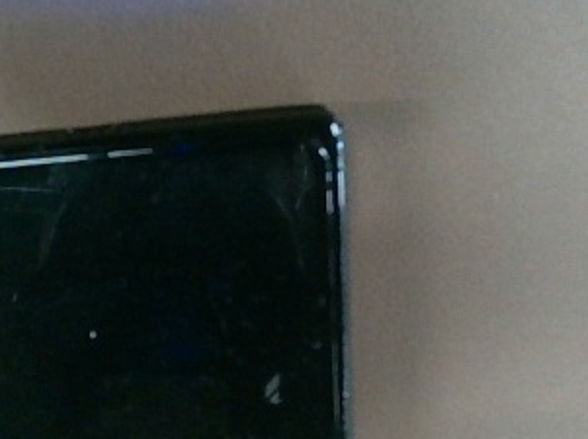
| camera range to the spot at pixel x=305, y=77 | 0.11 meters |
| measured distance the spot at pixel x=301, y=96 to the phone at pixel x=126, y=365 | 0.05 meters |
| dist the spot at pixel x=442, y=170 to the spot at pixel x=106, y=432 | 0.07 meters |
